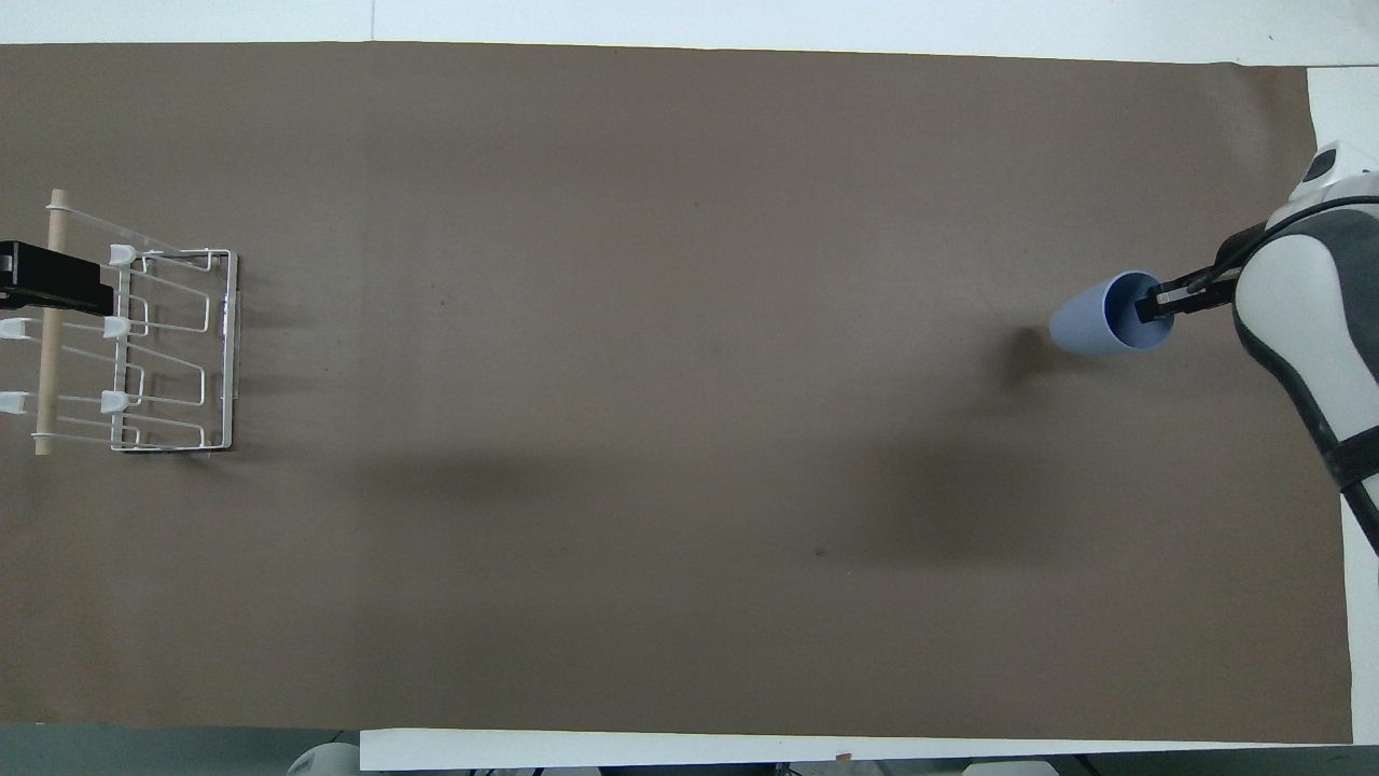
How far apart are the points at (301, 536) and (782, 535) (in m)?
0.547
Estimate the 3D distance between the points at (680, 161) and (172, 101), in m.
0.614
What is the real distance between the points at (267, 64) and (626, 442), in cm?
63.0
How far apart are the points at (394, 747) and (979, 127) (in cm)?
98.6
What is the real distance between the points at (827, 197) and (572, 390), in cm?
38.0
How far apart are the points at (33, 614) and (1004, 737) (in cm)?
109.0
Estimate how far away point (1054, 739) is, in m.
0.817
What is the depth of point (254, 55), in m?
0.885
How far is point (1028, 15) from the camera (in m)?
0.894
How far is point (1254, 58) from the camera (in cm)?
88.9
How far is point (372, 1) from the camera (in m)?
0.888
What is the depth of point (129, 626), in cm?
81.2
